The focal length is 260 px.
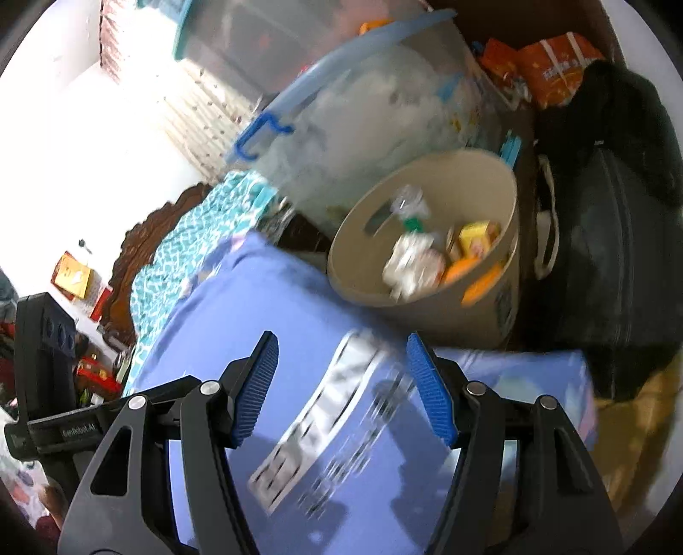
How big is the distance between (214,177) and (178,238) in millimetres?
717

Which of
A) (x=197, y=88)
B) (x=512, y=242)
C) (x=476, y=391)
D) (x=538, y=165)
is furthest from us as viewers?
(x=197, y=88)

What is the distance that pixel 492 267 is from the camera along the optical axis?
0.18 meters

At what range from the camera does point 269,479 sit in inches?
5.31

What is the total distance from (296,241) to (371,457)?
1.970ft

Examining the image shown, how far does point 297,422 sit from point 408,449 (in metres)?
0.08

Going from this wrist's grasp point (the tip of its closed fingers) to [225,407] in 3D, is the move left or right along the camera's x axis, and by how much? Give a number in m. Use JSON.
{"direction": "left", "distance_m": 0.037}

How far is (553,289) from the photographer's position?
31.9 cm

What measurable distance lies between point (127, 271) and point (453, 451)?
8.580ft

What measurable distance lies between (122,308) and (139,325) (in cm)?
46.4

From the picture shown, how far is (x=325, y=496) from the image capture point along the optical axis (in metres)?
0.11

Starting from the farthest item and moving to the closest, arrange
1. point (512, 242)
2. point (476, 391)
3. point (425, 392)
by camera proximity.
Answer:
point (512, 242) → point (425, 392) → point (476, 391)

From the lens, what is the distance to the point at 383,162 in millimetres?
346

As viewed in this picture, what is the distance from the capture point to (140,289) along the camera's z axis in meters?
1.68

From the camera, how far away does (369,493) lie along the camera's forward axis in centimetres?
9.8

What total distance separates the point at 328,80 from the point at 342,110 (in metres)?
0.05

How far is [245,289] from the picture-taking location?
1.223 feet

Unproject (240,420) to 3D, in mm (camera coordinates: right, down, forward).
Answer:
(-31, 45, 68)

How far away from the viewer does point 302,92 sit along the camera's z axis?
0.27 m

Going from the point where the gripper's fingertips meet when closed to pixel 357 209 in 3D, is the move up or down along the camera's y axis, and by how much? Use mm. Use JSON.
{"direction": "up", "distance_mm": 123}

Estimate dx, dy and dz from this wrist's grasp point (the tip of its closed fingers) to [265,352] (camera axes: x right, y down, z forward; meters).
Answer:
(-0.031, -0.005, -0.030)

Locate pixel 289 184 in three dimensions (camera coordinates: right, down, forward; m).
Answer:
(-0.106, -0.185, 0.513)

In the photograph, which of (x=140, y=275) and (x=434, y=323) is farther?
(x=140, y=275)

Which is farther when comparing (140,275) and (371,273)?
(140,275)

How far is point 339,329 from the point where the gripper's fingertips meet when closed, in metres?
0.06

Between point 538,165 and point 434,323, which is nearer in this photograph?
point 434,323

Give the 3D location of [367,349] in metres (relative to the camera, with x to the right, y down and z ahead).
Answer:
(0.016, 0.047, 0.158)
